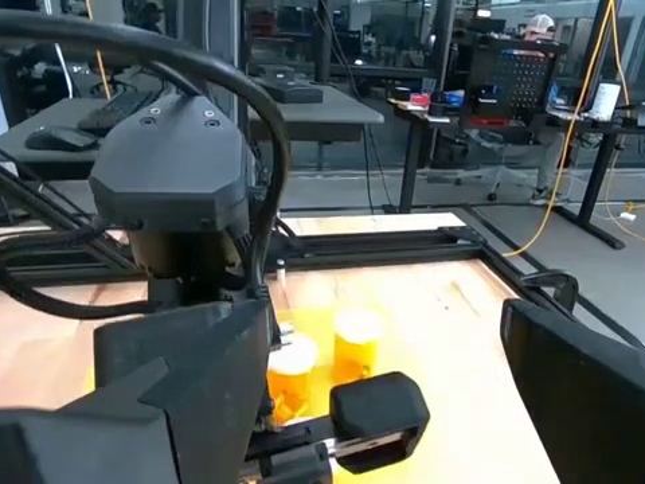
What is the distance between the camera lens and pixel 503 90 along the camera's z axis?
200.9 centimetres

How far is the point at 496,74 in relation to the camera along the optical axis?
1963 millimetres

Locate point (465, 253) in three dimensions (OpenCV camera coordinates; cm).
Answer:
(21.4, 1.7, 63.7)

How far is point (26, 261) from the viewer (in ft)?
1.80

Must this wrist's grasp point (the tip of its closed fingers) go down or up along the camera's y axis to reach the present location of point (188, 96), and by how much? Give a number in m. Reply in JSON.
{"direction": "up", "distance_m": 0.084}

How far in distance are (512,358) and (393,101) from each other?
2540 millimetres

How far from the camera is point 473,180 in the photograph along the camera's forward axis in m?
3.44

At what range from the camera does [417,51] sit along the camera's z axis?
3.40 meters

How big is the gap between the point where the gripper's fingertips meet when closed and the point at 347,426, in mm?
97

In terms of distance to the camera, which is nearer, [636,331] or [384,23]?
[636,331]

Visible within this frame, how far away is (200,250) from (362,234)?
483mm

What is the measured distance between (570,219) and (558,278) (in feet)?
9.27

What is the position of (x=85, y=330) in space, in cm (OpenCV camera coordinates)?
(-24.4, 9.1, 46.2)

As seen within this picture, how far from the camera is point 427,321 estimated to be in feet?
1.63

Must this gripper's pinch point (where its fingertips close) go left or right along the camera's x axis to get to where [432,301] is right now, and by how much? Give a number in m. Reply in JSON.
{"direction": "right", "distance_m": 0.120}

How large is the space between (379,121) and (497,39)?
1345 millimetres

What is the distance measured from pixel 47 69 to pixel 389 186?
246.1 cm

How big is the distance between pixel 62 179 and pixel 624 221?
3.43 meters

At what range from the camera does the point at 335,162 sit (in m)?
3.52

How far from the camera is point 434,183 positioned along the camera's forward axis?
11.282 feet

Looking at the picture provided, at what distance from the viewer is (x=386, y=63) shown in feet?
11.20

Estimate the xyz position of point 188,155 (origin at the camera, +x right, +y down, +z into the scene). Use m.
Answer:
(-0.054, -0.035, 0.180)

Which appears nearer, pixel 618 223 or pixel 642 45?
pixel 618 223

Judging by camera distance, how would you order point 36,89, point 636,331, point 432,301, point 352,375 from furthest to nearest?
point 36,89 > point 636,331 > point 432,301 > point 352,375

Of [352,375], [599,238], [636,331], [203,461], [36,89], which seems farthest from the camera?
[36,89]

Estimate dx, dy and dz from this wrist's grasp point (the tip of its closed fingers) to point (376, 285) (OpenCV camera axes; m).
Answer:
(0.054, 0.038, 0.453)
